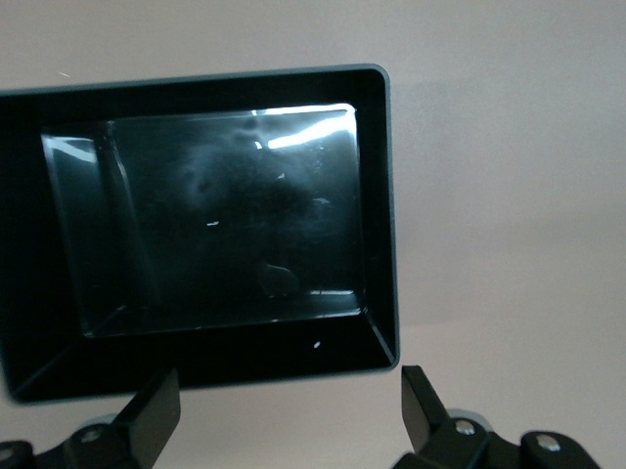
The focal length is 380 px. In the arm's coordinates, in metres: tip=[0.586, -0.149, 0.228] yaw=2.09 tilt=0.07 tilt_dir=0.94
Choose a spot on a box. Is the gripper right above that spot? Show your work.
Box: at (215, 234)
Going straight down, the gripper lands at: (296, 253)
Offset right in the image ≈ -0.083 m
Offset up in the image ≈ 0.021 m
Image right, in the arm's axes = (cos(yaw), sin(yaw)) = (cos(2.09), sin(2.09)) = (-0.496, 0.868)
Image up, in the arm's axes = (-sin(yaw), cos(yaw)) = (-0.868, -0.496)
Move = offset right * image right + offset up * image up = -0.083 * (-0.496, 0.868) + 0.021 * (-0.868, -0.496) = (0.023, -0.082) m
Target = tip + move = (0.586, -0.149) + (0.023, -0.082) = (0.609, -0.231) m
Length of the move = sqrt(0.023^2 + (-0.082)^2) = 0.085 m
Lined up (within 0.02 m)? 0.085 >= 0.02, so no
